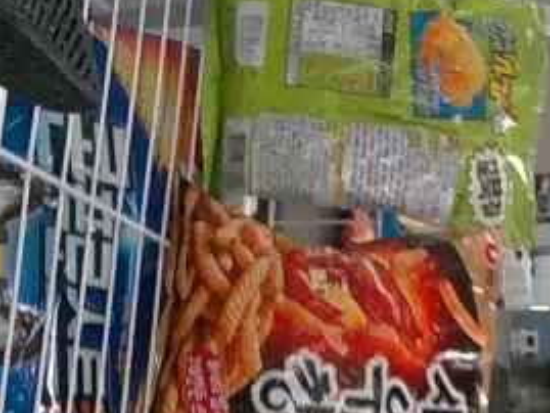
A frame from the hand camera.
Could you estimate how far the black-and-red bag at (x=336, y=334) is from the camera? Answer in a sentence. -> The range from the camera to the black-and-red bag at (x=336, y=334) is 43.4 cm.
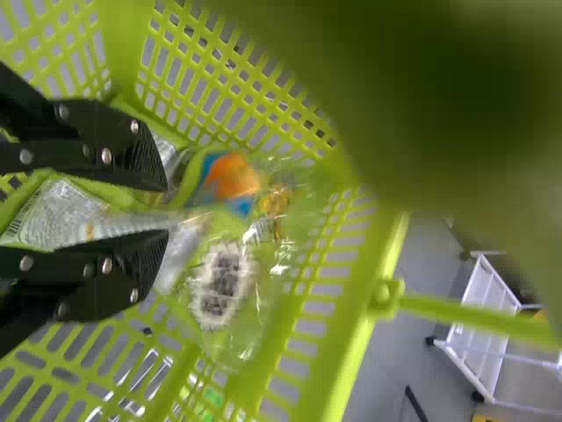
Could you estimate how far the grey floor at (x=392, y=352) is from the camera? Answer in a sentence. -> The range from the camera to the grey floor at (x=392, y=352) is 142.5 cm.
